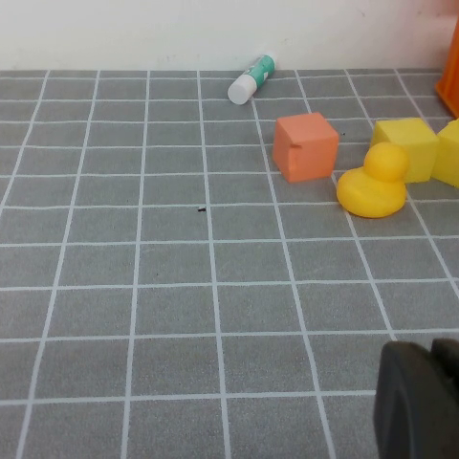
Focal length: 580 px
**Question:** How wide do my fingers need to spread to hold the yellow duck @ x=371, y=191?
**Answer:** 4.2 cm

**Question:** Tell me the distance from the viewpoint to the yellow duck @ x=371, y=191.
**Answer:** 40.0 cm

